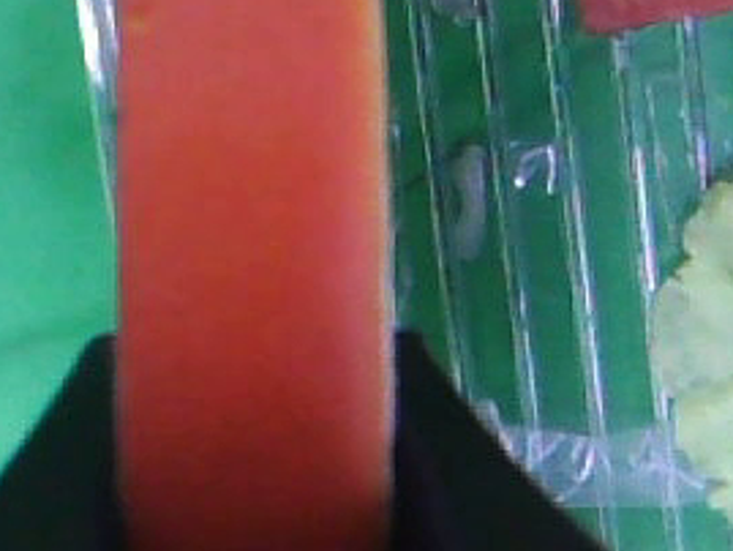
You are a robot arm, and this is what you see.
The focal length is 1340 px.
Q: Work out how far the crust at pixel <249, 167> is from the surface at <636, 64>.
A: 15.6 centimeters
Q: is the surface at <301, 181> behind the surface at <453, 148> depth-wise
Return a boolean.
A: false
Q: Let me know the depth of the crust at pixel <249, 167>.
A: 8.4 centimeters
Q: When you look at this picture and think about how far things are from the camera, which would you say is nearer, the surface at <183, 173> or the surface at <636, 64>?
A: the surface at <183, 173>
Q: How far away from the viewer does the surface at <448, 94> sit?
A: 22.6 centimeters
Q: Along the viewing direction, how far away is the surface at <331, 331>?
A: 8.7 centimeters
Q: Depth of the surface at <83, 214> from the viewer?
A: 22.5 centimeters
